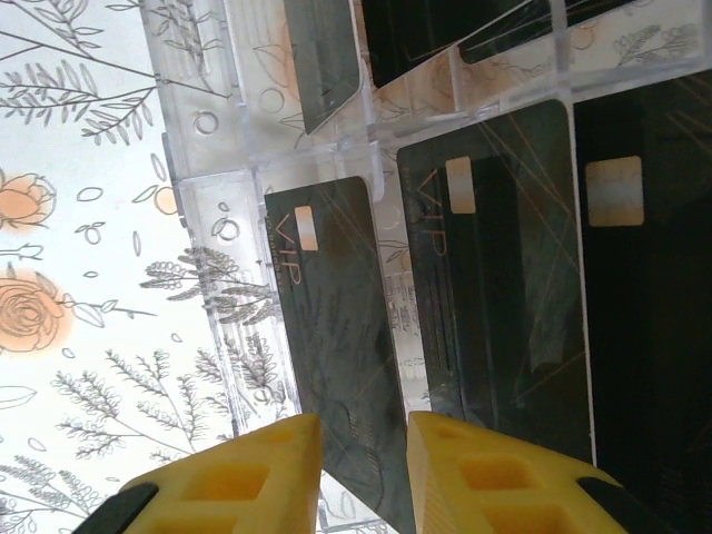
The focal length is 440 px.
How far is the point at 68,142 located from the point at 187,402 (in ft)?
0.323

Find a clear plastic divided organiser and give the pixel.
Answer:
(206, 223)

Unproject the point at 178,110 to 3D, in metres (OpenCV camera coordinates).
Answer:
(-0.060, -0.052, 0.144)

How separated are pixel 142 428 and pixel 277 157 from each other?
11.1cm

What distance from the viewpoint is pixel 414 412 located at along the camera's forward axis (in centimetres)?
8.8

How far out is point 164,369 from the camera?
0.157 m

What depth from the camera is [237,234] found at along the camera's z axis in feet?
0.501

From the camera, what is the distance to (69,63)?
0.454 ft

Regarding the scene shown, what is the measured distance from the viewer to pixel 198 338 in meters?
0.157

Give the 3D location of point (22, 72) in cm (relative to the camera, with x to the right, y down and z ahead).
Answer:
(-10.7, -6.2, 13.7)

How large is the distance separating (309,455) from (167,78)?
0.128 m

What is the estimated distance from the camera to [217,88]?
0.144 m

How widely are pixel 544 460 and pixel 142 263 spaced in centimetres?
13.7

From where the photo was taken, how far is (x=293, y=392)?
0.537ft

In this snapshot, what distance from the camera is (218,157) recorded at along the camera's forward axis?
148 mm
